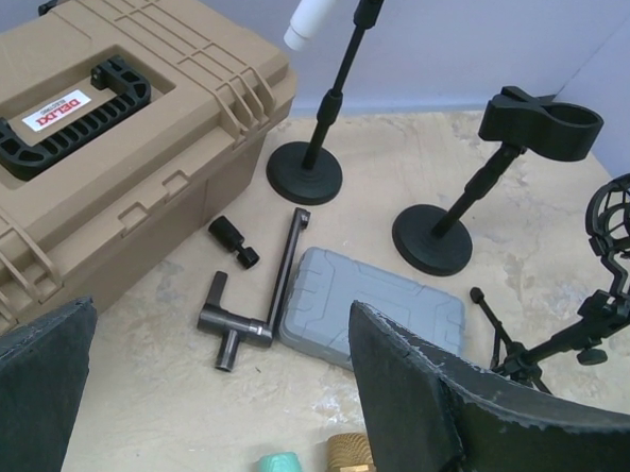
Name the side of the handle at x=26, y=161 where the white microphone at x=307, y=10 isn't, right or left.
Answer: left
After a 90-degree clockwise rotation of the image, is the white microphone at x=307, y=10 positioned below or above the handle at x=26, y=161?
Answer: below
